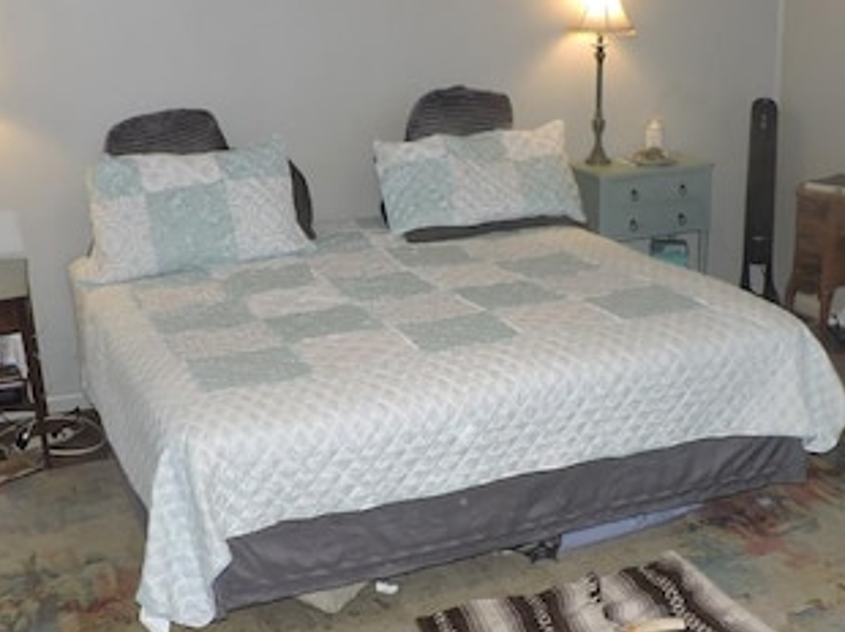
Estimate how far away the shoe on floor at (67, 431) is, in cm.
432.0
